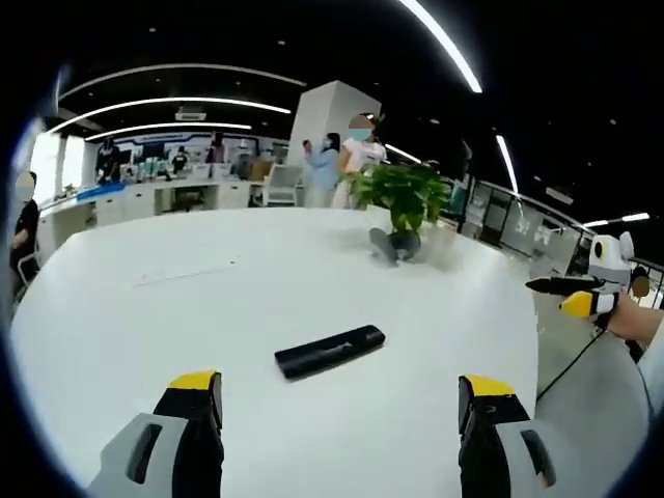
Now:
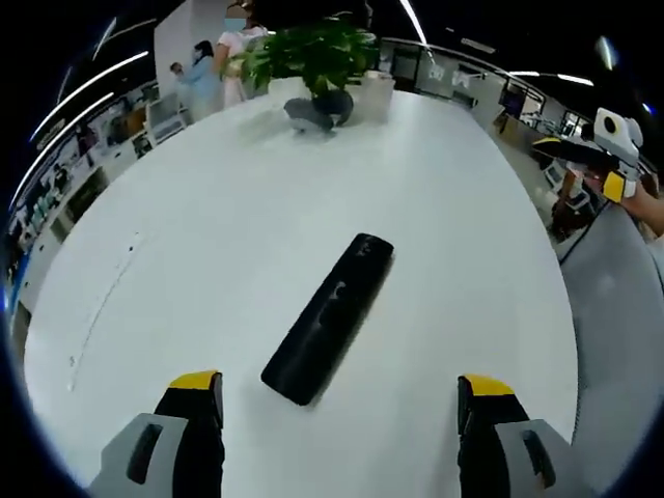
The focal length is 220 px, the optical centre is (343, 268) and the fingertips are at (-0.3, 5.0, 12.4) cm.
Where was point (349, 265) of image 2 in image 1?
[356, 337]
